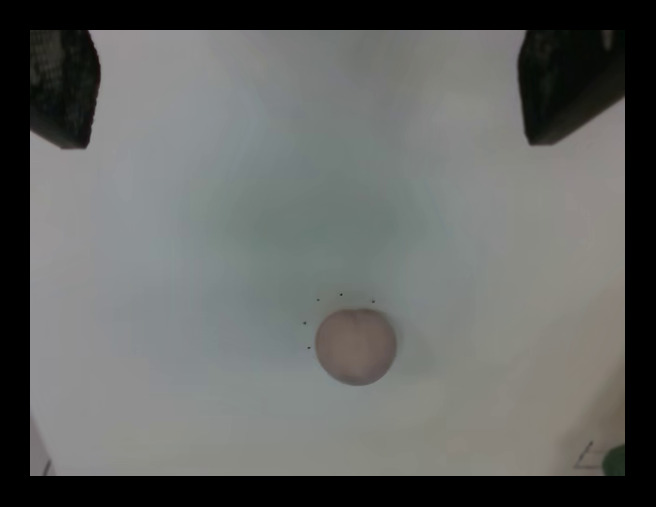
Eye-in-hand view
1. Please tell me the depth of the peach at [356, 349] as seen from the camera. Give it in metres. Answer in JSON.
{"answer_m": 0.448}
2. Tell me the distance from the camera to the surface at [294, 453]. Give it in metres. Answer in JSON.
{"answer_m": 0.622}
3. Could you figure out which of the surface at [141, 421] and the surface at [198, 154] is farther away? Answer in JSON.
{"answer": "surface at [141, 421]"}
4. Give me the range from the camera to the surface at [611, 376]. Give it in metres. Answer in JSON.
{"answer_m": 0.549}
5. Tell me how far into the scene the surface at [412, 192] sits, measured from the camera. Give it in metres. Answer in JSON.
{"answer_m": 0.419}
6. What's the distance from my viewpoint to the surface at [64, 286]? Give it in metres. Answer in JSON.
{"answer_m": 0.466}
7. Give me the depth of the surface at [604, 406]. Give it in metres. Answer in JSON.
{"answer_m": 0.577}
